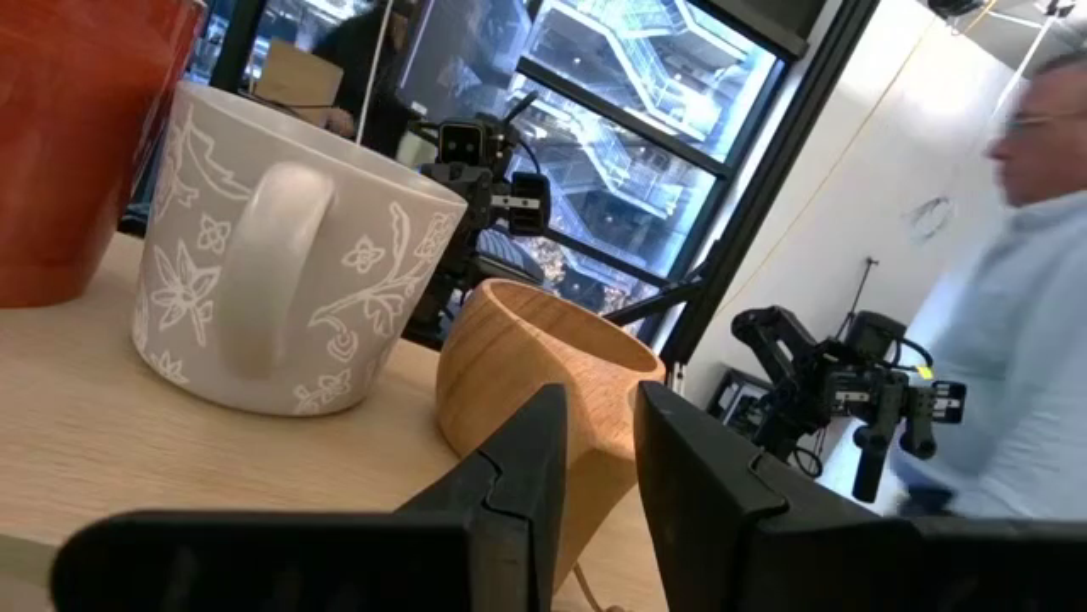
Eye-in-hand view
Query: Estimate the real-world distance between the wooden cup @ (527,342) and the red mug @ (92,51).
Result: 160 mm
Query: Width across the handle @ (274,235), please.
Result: 20 mm
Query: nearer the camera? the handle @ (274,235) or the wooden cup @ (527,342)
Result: the handle
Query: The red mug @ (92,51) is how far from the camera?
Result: 162 mm
